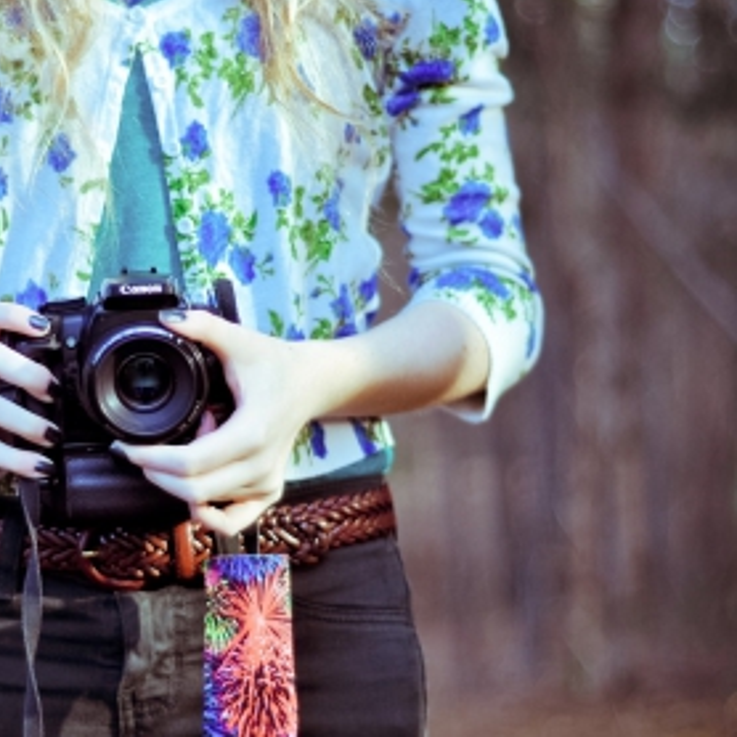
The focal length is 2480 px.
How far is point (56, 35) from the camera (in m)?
1.53
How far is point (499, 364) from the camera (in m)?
1.57
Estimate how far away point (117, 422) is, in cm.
139.3
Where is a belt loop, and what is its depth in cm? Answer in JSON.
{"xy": [9, 558], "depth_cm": 145.0}
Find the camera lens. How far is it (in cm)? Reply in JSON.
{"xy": [144, 383], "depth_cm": 140.6}
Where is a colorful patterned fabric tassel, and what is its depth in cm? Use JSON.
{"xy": [247, 648], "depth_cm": 142.7}
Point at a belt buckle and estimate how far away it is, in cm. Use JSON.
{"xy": [170, 568], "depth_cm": 145.8}
